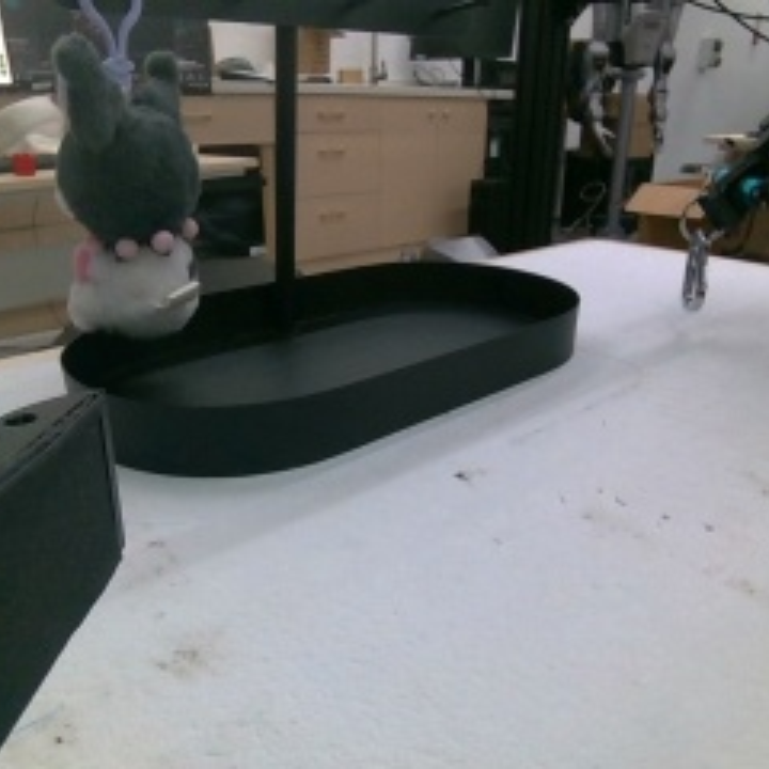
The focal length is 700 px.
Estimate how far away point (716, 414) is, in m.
0.321
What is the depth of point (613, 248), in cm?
70.0
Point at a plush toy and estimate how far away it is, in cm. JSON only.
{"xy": [126, 152], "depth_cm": 28.4}
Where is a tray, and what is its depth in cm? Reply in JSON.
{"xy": [309, 363], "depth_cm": 37.8}
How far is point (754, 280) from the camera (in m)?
0.579
